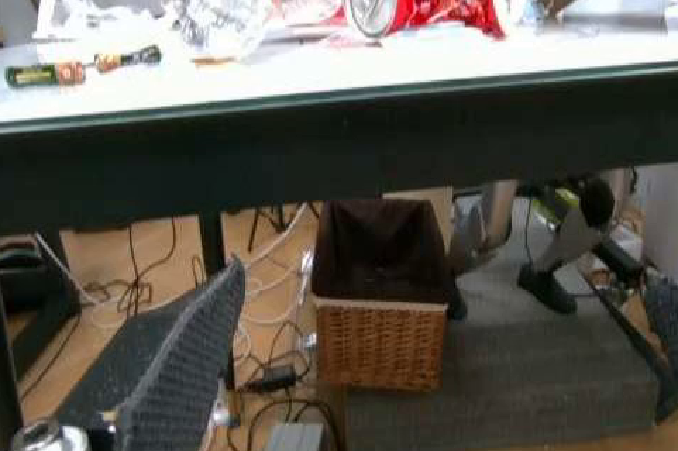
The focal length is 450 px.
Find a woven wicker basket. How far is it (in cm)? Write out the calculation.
Location: (377, 344)
Endpoints: (319, 341), (442, 348)
Apparent size = √((442 - 319)² + (348 - 341)²) = 123 px
Actual size ≈ 28.7 cm
Depth = focal length · actual size / apparent size = 450 · 28.7 / 123 = 105.0 cm
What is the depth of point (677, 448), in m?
1.096
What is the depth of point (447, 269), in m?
1.102
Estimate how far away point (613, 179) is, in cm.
111.9
